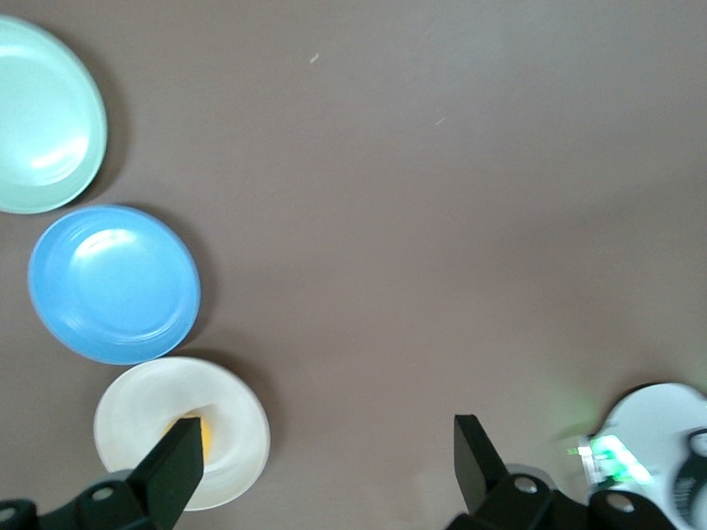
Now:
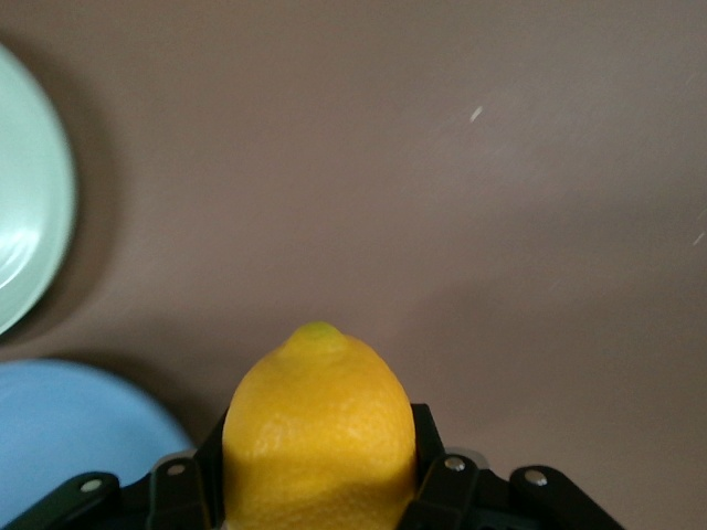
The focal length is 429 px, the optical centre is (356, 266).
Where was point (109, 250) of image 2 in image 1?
[127, 146]
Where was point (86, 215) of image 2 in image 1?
[111, 128]
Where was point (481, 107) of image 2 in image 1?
[318, 53]
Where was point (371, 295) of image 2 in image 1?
[269, 162]
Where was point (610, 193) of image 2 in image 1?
[391, 98]
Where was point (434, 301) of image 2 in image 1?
[302, 164]
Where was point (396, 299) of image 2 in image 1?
[282, 164]
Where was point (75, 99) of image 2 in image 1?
[95, 63]
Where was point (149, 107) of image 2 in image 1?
[136, 65]
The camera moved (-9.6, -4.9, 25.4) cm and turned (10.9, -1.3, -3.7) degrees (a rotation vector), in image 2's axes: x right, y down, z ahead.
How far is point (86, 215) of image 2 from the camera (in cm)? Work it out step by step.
Same point in image 1: (111, 128)
Lens distortion: small
Corrected for the turn = (111, 128) rotated by (-10.9, 1.3, 3.7) degrees = (140, 201)
Shift in x = 140 - 86 = 54 px
Pixels from centre = 140 - 356 = -216 px
Depth = (focal length * move right - pixels from centre * move ahead) / shift = (429 * (-9.6) - (-216) * 25.4) / 54 = (-4118.4 - (-5486.4)) / 54 = 1368 / 54 = 25.3 cm
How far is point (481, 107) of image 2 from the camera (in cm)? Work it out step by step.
Same point in image 1: (318, 53)
Lens distortion: small
Corrected for the turn = (318, 53) rotated by (-10.9, 1.3, 3.7) degrees = (340, 146)
Shift in x = 340 - 481 = -141 px
Pixels from centre = 340 - 356 = -16 px
Depth = (focal length * move right - pixels from centre * move ahead) / shift = (429 * (-9.6) - (-16) * 25.4) / (-141) = (-4118.4 - (-406.4)) / (-141) = -3712 / (-141) = 26.3 cm
